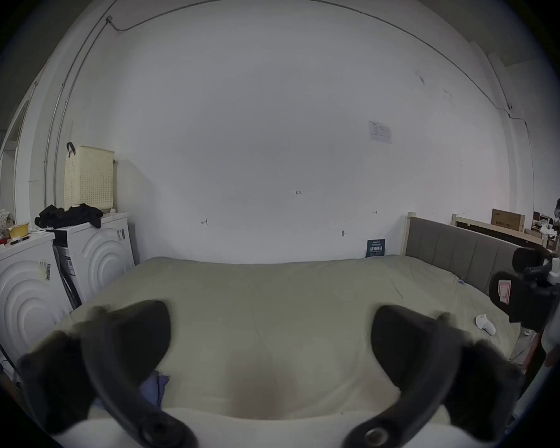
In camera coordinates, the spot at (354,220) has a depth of 48.6 inches.
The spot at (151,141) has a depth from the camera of 39.6 inches.
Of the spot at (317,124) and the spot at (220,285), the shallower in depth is the spot at (220,285).
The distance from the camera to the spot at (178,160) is 41.6 inches.
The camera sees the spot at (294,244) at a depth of 48.1 inches.
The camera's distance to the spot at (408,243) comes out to 46.9 inches.
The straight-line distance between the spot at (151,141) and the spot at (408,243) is 84.2 inches.
